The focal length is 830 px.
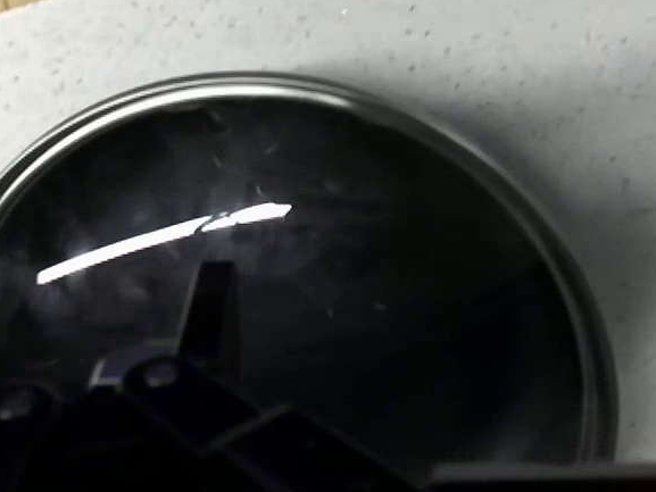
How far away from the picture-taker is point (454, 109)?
1.179ft

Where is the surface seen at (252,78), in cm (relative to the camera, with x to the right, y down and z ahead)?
(-2.9, -6.4, 31.7)

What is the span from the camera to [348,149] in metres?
0.341

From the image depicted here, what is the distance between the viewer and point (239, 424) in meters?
0.100

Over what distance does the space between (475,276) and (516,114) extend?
2.83 inches

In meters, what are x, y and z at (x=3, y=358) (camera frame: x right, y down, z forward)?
(-0.149, 0.051, 0.381)

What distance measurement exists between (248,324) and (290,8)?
14.2 cm

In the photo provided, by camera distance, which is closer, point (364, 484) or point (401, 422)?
point (364, 484)

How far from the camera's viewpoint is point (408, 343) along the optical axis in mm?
375

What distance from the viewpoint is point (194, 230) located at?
1.208ft

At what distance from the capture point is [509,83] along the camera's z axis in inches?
13.94

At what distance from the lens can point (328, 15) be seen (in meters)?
0.350

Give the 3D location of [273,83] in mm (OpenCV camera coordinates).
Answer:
(-21, -62, 316)

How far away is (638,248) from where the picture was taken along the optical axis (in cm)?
37.2

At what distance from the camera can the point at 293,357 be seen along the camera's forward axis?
0.383m

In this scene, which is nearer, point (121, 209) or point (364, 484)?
point (364, 484)

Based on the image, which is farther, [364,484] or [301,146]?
[301,146]

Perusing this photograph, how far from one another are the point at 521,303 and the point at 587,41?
0.370ft

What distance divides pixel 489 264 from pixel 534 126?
63 millimetres

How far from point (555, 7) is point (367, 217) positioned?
117mm

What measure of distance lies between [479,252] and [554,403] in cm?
7.1
